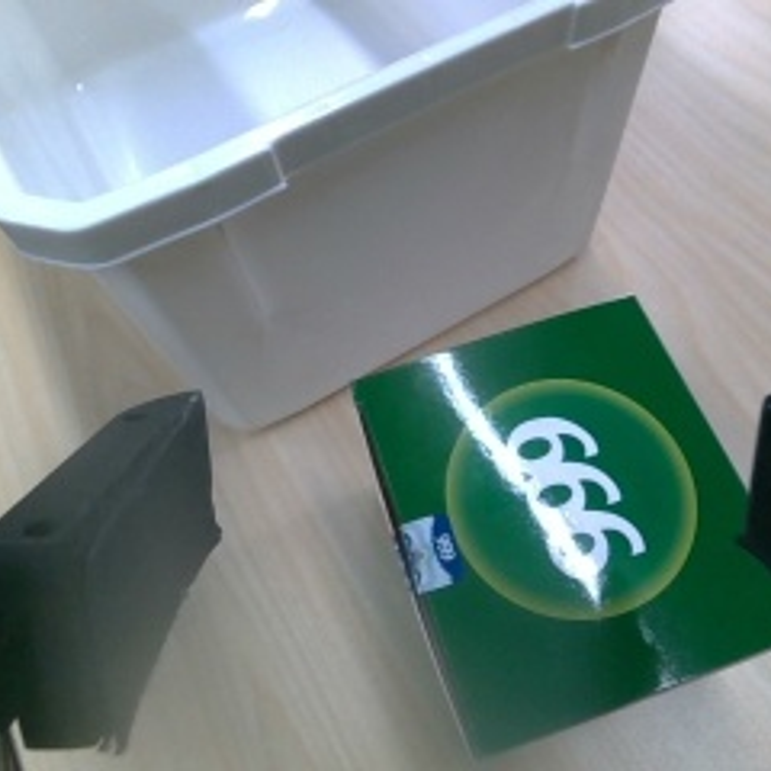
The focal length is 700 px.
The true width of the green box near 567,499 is 7.4 centimetres.
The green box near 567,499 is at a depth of 15.1 centimetres.
